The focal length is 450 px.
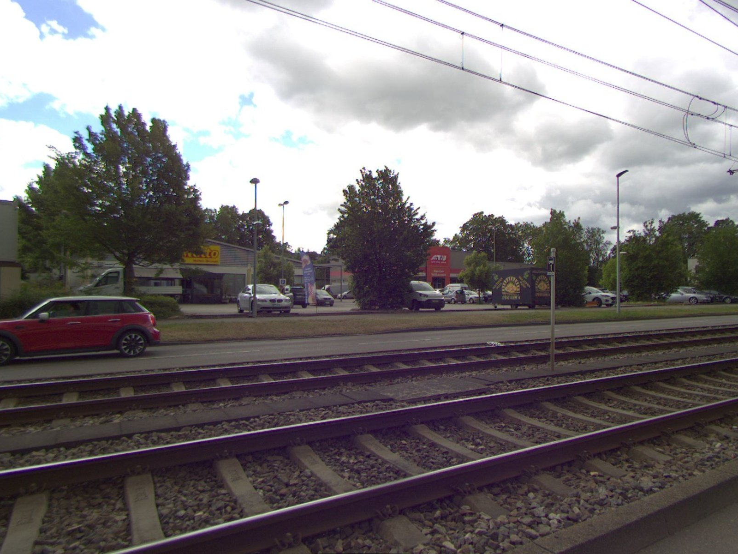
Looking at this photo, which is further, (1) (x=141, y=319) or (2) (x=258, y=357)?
(1) (x=141, y=319)

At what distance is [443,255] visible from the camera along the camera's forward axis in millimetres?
77872

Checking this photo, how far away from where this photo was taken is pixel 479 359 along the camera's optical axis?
819cm

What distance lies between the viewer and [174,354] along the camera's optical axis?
9953 mm

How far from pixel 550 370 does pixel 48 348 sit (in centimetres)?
1037

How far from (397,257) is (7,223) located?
19.0m

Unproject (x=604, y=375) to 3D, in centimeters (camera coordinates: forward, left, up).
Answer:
(651, -336, -134)

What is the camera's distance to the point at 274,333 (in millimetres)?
15585

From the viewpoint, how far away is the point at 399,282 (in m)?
25.9

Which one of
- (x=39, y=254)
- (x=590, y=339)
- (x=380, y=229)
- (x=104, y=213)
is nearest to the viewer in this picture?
(x=590, y=339)

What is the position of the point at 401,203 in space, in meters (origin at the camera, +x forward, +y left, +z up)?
(25.37, -1.84, 3.91)

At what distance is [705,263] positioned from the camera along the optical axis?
5015 centimetres

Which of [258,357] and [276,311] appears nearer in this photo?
[258,357]

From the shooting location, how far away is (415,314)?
20.3 meters

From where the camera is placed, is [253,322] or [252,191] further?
[252,191]

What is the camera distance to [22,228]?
31671mm

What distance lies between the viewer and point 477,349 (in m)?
10.1

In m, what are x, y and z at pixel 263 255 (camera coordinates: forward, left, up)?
(40.01, 9.33, 1.77)

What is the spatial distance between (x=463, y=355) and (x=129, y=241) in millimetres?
13947

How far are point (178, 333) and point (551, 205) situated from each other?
3237cm

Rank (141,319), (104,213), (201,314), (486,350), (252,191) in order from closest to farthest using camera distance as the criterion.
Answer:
1. (486,350)
2. (141,319)
3. (104,213)
4. (201,314)
5. (252,191)

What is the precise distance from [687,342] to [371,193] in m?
18.1

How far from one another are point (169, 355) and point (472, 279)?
43.3 meters
